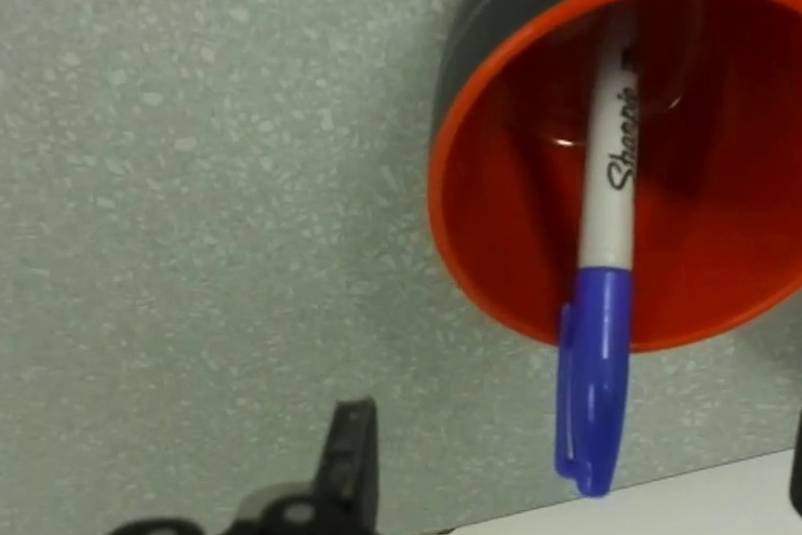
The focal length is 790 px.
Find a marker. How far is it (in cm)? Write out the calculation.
Pixel: (596, 315)
Endpoints: (588, 495), (606, 18)
Apparent span = sqrt((606 - 588)^2 + (495 - 18)^2) = 477 px
True span: about 11.0 cm
Distance = focal length * true span / apparent span = 790 * 11.0 / 477 = 18.2 cm
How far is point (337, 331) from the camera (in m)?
0.304
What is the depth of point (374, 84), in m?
0.234
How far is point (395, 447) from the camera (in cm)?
35.5
